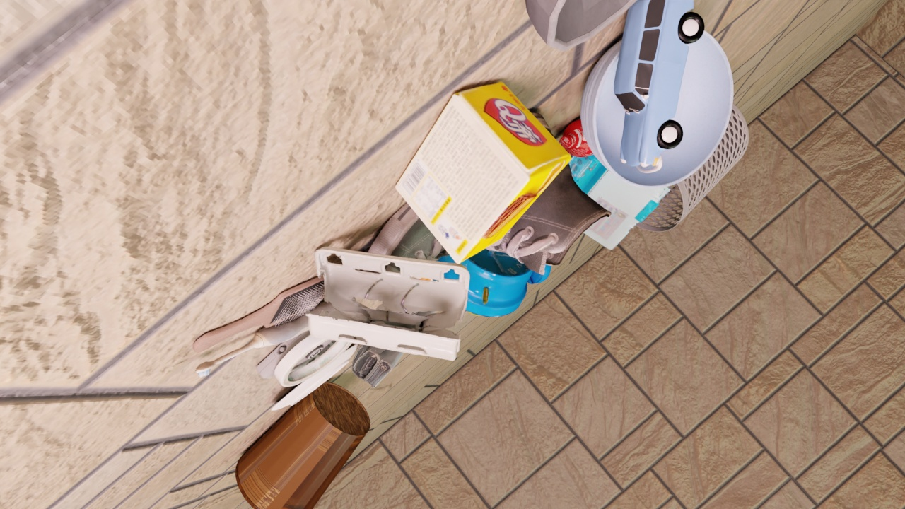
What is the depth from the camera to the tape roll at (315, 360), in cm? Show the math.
Edge pixels: (283, 386), (349, 342)
Physical span across the view ≈ 8.1 cm
Apparent span = √((349 - 283)² + (386 - 342)²) = 79 px
Focal length ≈ 650 px
Depth = focal length × physical span / apparent span = 650 × 8.1 / 79 = 66.6 cm
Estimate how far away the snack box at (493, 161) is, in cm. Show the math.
Edge pixels: (422, 221), (534, 115)
Physical span across the view ≈ 11.6 cm
Apparent span = √((534 - 422)² + (221 - 115)²) = 154 px
Depth = focal length × physical span / apparent span = 650 × 11.6 / 154 = 49.0 cm
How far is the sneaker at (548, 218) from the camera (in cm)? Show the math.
Edge pixels: (366, 251), (591, 199)
Physical span across the view ≈ 21.2 cm
Apparent span = √((591 - 366)² + (251 - 199)²) = 231 px
Depth = focal length × physical span / apparent span = 650 × 21.2 / 231 = 59.7 cm
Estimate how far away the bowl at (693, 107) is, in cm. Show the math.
Edge pixels: (620, 42), (620, 176)
Physical span across the view ≈ 13.0 cm
Apparent span = 176 - 42 = 134 px
Depth = focal length × physical span / apparent span = 650 × 13.0 / 134 = 63.1 cm
